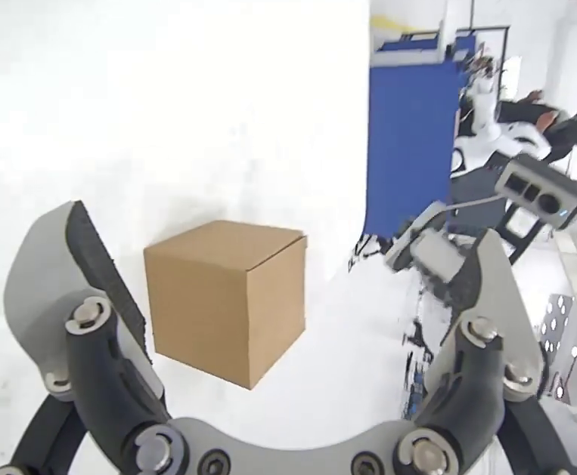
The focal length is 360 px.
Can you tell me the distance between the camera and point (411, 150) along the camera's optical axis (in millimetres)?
1156

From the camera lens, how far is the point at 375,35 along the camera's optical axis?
2955 mm

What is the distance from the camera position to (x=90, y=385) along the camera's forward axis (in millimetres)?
69

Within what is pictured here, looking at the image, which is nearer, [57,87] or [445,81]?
[57,87]

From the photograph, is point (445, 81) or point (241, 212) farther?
point (445, 81)

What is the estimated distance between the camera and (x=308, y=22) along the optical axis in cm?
39.6

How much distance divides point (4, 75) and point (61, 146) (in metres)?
0.039

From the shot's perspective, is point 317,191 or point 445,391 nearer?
point 445,391

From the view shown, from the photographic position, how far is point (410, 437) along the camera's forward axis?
0.062 metres

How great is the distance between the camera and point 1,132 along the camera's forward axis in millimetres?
151

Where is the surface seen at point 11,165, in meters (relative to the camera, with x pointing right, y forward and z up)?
(-0.125, 0.157, 0.032)

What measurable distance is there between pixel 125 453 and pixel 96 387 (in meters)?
0.014

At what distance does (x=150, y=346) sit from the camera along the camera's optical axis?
25.7cm

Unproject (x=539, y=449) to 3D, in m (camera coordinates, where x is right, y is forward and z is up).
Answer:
(0.051, 0.072, -0.043)

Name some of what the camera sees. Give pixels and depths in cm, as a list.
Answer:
- carton [226, 299]: 21.7 cm

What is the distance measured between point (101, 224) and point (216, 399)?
216 mm

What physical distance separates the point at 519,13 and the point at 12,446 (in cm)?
773.5

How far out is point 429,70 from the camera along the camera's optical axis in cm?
105.1
